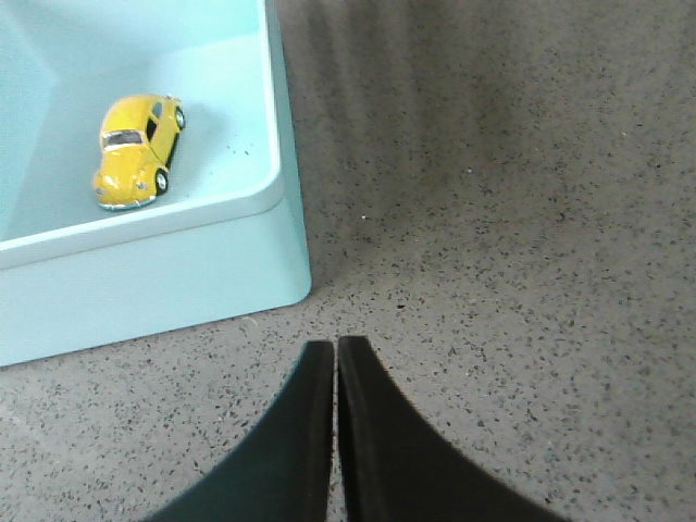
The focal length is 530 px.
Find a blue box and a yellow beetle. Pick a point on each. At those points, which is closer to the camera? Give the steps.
Blue box: at (92, 276), depth ≈ 25.5 cm
Yellow beetle: at (144, 124), depth ≈ 37.9 cm
Comparison: 25.5 < 37.9
Closer: blue box
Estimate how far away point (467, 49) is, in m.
0.43
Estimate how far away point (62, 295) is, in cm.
26.3
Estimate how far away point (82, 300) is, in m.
0.27
